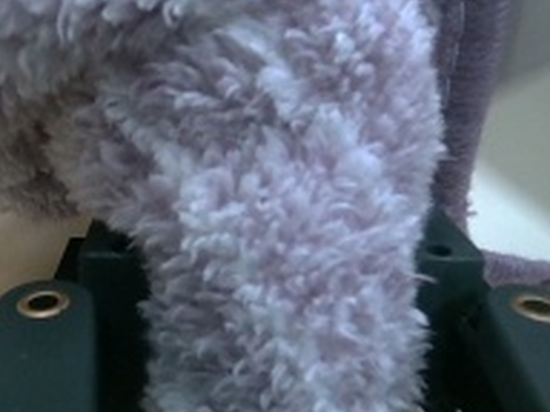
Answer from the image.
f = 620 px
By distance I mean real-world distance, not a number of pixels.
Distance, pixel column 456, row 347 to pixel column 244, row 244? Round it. It comes to 3 cm.
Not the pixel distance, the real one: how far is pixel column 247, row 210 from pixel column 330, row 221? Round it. About 1 cm.
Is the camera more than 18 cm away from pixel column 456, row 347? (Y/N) N
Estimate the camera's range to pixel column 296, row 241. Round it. Estimated at 7 cm.
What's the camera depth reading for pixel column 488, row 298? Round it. I'd say 8 cm.
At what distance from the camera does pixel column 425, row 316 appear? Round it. Around 8 cm.
